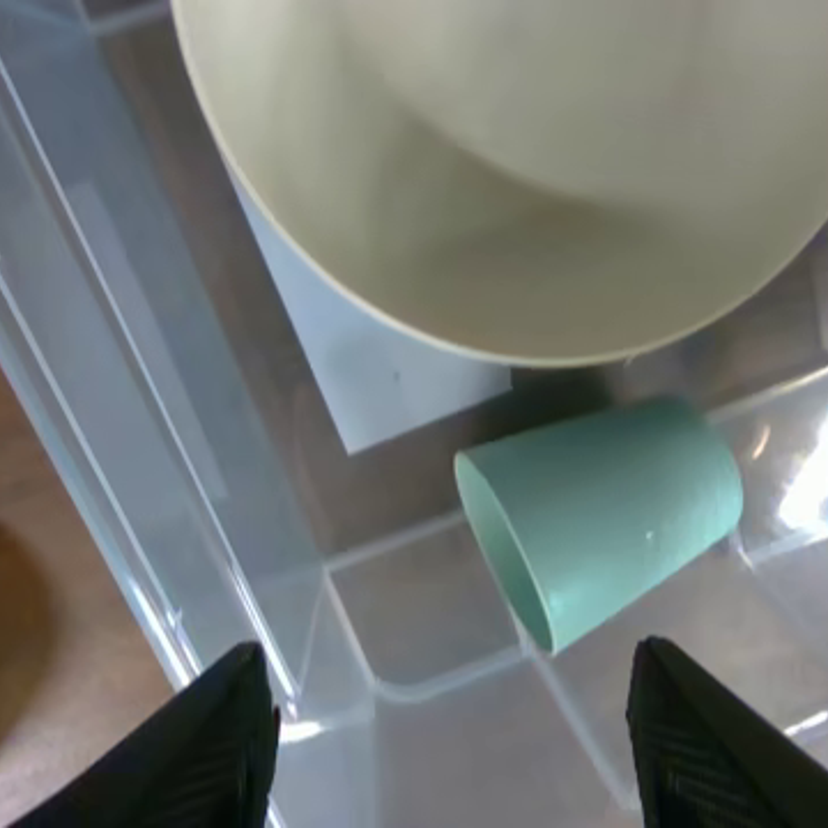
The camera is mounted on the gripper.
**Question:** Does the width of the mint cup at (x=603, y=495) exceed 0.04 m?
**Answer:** Yes.

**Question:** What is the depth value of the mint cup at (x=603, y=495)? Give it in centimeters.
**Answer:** 25.7 cm.

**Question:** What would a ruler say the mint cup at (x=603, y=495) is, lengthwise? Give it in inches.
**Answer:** 4.0 in.

